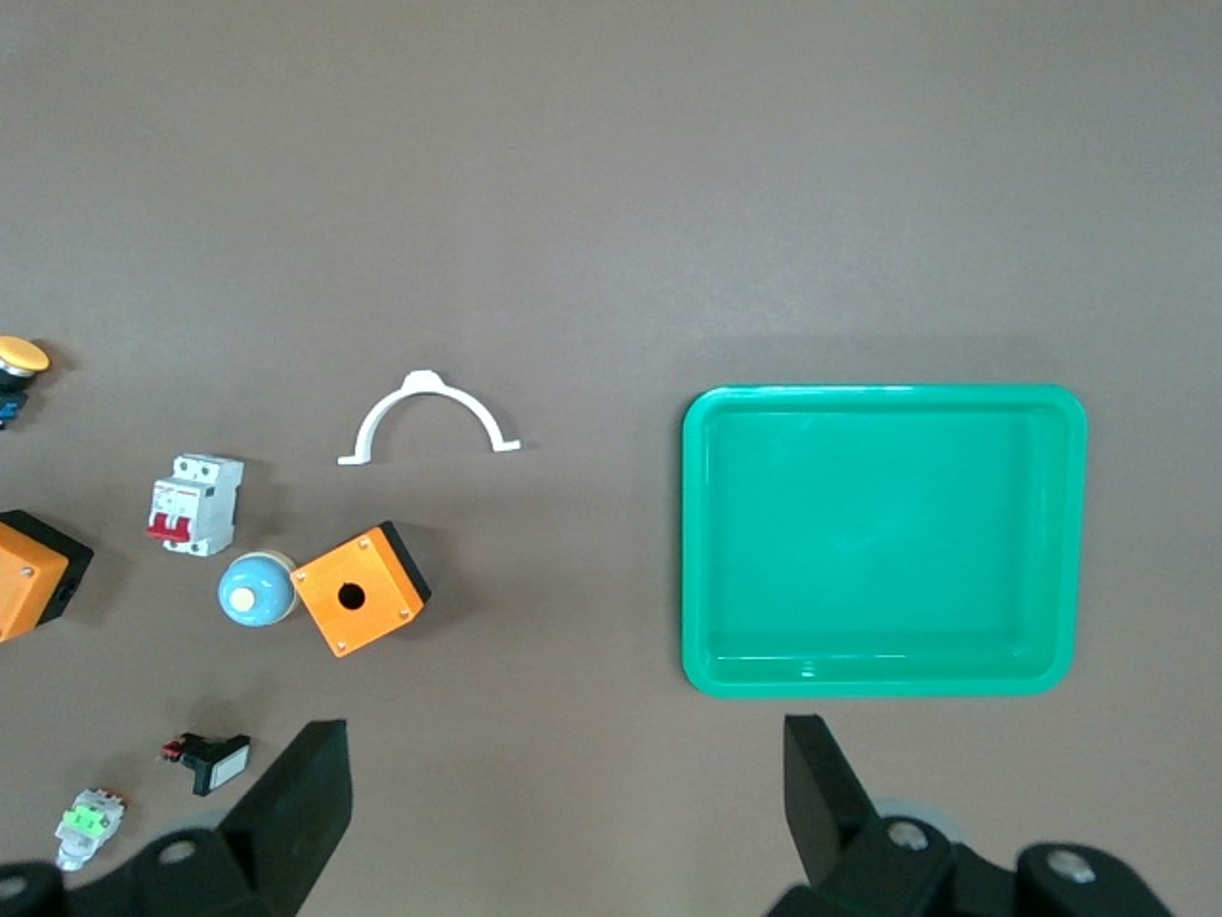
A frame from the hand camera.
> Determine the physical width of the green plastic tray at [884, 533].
Roughly 33 centimeters
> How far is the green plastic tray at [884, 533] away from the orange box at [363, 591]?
Roughly 44 centimeters
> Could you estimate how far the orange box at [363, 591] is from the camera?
Roughly 58 centimeters
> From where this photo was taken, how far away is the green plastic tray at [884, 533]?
Roughly 64 centimeters
